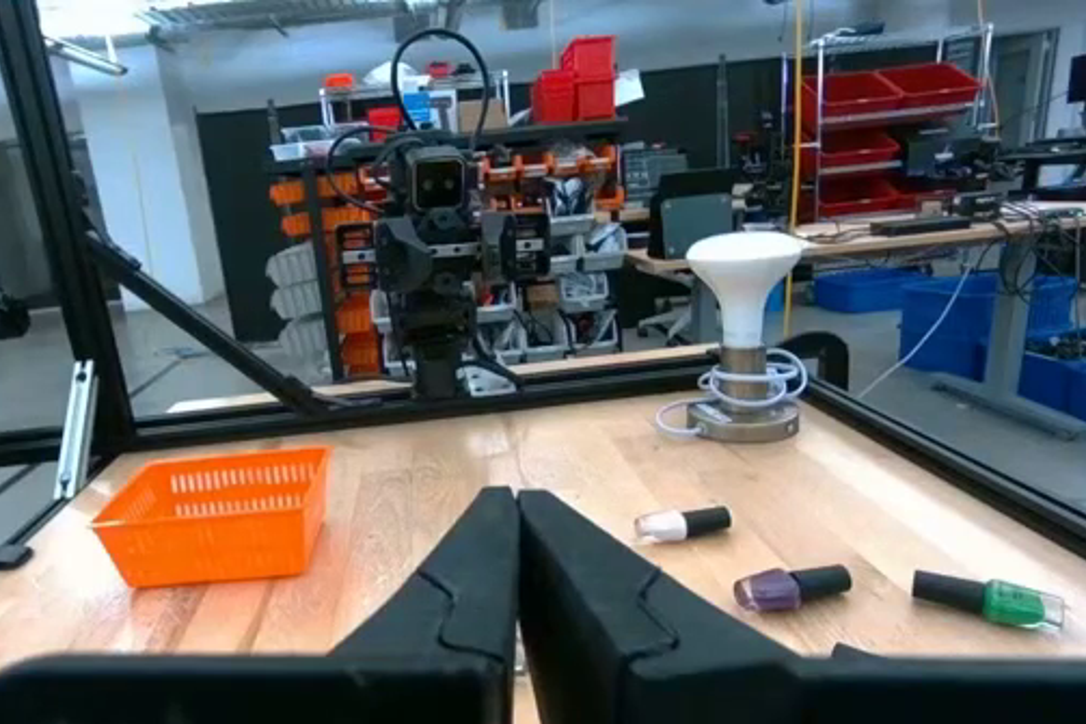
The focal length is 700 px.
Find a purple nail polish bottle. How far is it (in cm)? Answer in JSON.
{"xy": [776, 591], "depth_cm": 38.0}
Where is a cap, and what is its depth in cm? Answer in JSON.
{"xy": [948, 591], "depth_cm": 36.7}
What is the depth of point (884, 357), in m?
3.213
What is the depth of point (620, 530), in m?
0.490
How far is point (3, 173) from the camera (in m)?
4.339
